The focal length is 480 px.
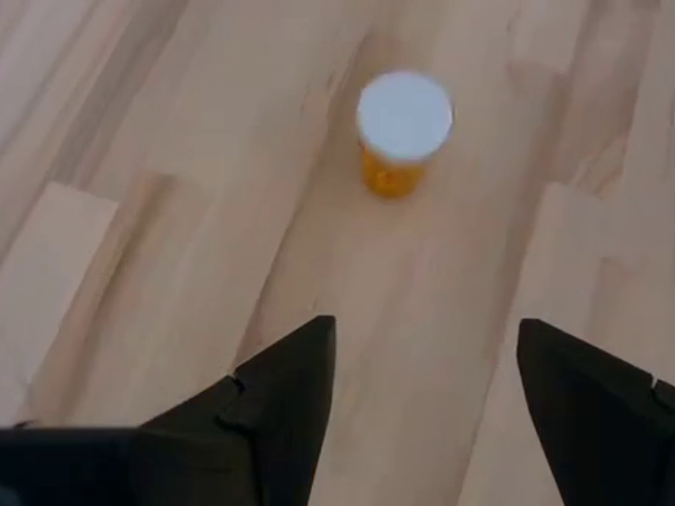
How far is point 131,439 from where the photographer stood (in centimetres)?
3.8

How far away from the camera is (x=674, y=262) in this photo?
0.274m

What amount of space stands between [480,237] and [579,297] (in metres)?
0.069

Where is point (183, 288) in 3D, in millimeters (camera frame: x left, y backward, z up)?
(83, -272, -20)

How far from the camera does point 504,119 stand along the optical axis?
29.5 centimetres

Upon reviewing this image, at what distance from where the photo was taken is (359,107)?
0.735 feet

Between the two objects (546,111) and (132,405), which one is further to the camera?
(546,111)

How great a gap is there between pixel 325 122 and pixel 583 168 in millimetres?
166

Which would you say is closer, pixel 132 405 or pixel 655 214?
pixel 132 405

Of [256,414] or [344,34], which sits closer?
[256,414]

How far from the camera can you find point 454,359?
26.2cm

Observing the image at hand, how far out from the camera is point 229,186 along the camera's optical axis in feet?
0.934

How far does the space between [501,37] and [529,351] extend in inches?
10.93

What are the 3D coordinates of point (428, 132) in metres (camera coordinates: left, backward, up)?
(-0.043, -0.220, 0.057)

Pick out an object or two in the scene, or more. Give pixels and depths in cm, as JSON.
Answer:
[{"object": "bottle", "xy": [403, 129], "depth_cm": 22.1}]

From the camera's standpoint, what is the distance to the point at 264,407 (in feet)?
0.218

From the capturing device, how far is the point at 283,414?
0.071 m

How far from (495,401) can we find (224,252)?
174 millimetres
